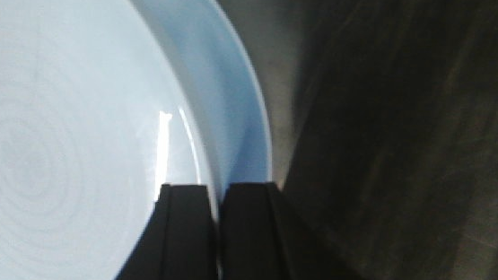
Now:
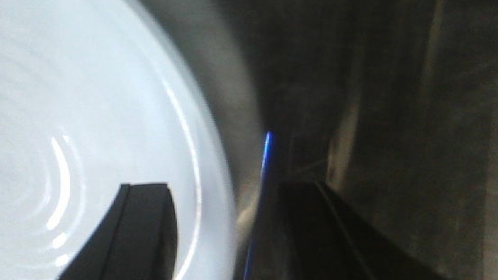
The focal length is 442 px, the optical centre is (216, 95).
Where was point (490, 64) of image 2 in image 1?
[483, 137]
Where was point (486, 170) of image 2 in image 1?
[465, 216]
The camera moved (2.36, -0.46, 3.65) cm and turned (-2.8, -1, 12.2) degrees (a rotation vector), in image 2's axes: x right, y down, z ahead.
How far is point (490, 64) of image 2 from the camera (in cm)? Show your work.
Same point in image 1: (483, 137)
Lens distortion: small
Without the rotation = (483, 137) rotated by (2.8, 1, -12.2) degrees = (494, 57)
Disparity in y = 57 - 64 = -7 px, too small to triangulate
Depth ≈ 10.4 cm
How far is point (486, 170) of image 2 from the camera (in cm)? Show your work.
Same point in image 1: (465, 216)
Lens distortion: small
Without the rotation = (465, 216) rotated by (2.8, 1, -12.2) degrees = (491, 138)
Disparity in y = 138 - 170 = -32 px
Pixels from centre = 138 - 95 = 43 px
Depth = (focal length · move down - pixels from centre · move ahead) / disparity = (442 · (-0.46) - 43 · 3.65) / (-32) = (-203.32 - 156.95) / (-32) = -360.27 / (-32) = 11.3 cm
